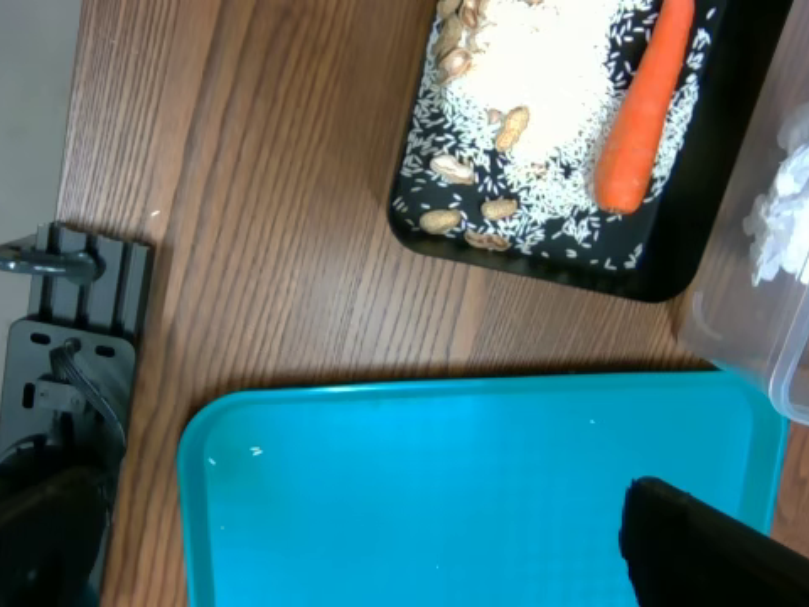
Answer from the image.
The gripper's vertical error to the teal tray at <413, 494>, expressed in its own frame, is 21 centimeters down.
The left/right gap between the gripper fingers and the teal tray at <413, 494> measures 3 centimeters to the right.
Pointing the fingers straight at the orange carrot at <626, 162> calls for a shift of 15 centimeters to the right and 1 centimeter up.
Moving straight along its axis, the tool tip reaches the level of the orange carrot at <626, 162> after 24 centimeters.
